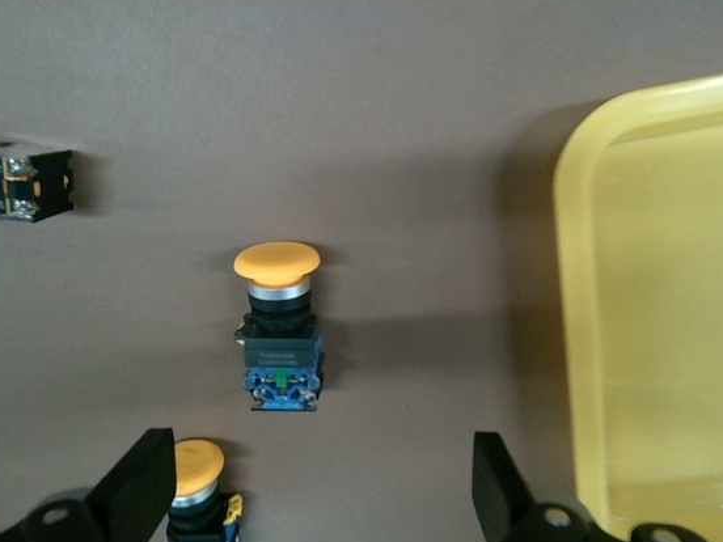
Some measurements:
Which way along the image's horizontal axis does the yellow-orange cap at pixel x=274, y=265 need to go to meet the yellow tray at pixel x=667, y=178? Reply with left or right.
right
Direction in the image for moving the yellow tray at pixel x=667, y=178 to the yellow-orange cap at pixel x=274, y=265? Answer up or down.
down
